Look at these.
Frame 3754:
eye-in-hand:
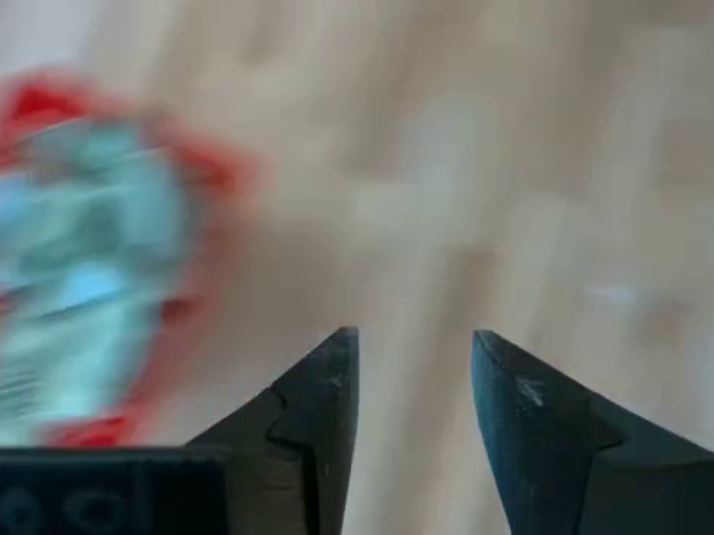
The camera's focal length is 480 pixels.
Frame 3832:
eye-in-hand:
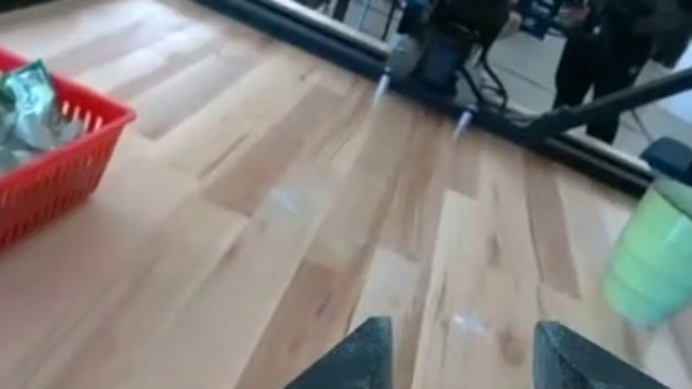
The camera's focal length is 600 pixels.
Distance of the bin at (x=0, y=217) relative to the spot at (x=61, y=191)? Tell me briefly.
4.3 centimetres
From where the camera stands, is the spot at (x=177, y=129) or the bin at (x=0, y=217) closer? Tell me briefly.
The bin at (x=0, y=217) is nearer.
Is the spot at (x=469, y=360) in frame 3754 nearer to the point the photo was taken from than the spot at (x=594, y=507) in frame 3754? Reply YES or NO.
NO.
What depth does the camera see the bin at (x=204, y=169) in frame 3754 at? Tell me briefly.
27.4 centimetres or so.
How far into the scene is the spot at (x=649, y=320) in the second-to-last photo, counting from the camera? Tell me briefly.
29.0 centimetres.
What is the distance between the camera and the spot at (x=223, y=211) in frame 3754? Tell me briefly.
I'd estimate 27.3 centimetres.
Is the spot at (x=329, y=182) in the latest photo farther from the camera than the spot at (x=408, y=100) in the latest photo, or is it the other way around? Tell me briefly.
The spot at (x=408, y=100) in the latest photo is deeper.
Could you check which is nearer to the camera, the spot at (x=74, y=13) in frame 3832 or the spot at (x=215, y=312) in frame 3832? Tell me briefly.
Should be the spot at (x=215, y=312) in frame 3832.
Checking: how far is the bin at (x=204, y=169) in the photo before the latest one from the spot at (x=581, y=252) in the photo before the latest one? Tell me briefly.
My estimate is 22.9 centimetres.
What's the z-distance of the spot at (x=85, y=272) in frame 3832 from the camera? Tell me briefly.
32.5 centimetres or so.
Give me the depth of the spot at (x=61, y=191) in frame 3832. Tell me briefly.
33.8 centimetres from the camera.
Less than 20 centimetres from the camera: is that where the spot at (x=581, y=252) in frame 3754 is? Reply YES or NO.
NO.
